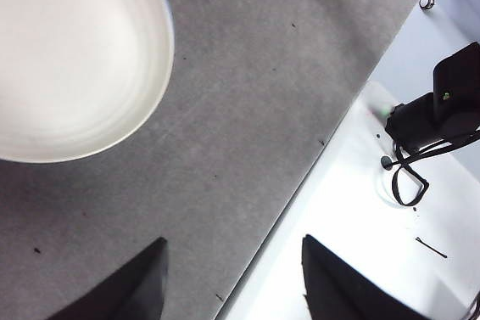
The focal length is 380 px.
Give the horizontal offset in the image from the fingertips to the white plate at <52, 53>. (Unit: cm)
Close to 13.0cm to the left.
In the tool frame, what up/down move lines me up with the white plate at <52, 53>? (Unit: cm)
Move the gripper 4.3cm up.
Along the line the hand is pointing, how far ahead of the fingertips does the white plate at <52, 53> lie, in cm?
Roughly 17.4cm.
